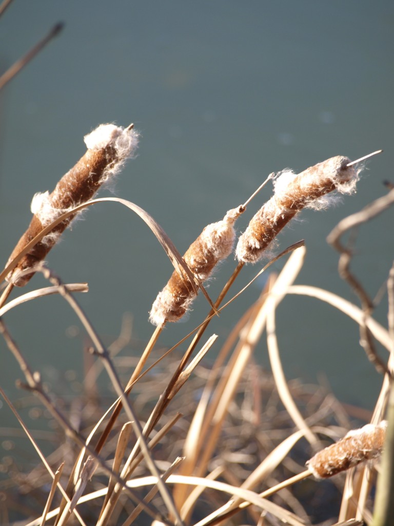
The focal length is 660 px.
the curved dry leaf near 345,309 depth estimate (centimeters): 60.9
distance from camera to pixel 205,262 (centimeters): 46.7
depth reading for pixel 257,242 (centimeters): 46.0
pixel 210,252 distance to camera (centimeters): 46.3
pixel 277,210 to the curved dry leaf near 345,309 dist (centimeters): 19.6
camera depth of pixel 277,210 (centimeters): 44.9
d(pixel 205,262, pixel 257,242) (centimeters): 3.9
